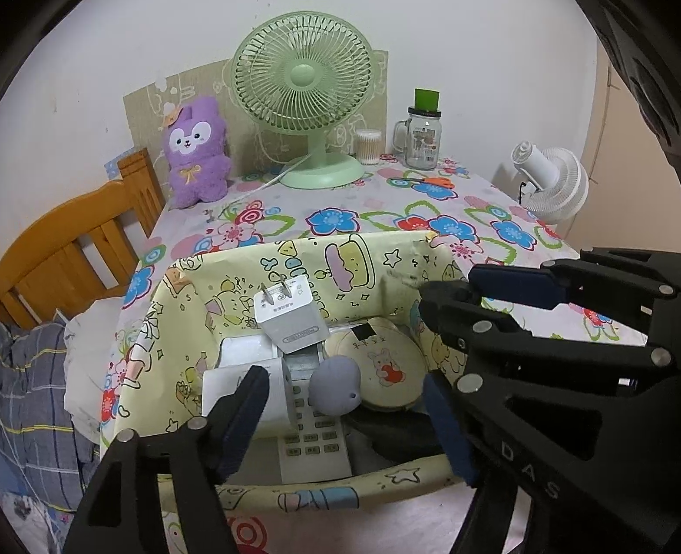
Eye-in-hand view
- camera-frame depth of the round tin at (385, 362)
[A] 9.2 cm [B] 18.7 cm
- B
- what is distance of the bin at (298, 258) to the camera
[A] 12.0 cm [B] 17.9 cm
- B
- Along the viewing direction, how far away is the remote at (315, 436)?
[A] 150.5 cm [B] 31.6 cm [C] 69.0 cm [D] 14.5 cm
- D
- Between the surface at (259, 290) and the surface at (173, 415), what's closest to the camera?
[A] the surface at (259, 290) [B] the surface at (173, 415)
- B
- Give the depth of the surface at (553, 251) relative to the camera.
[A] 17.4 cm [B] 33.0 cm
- B
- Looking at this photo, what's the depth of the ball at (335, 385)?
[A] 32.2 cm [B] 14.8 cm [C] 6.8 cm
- B
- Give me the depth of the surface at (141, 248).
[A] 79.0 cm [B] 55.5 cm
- B
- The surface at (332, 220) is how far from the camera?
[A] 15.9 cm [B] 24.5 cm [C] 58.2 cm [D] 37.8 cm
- D
